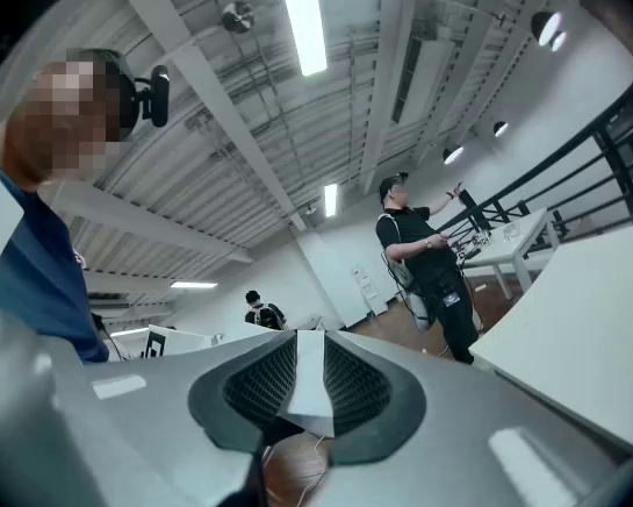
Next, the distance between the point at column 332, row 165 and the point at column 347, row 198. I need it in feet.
Looks like 4.5 ft.
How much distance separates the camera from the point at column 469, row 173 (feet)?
12.0 ft or so.
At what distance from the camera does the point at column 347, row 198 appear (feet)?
Looks like 13.8 ft.
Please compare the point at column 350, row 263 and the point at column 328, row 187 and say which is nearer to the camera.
Going with the point at column 328, row 187.
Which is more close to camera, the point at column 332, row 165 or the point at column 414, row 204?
It's the point at column 332, row 165.
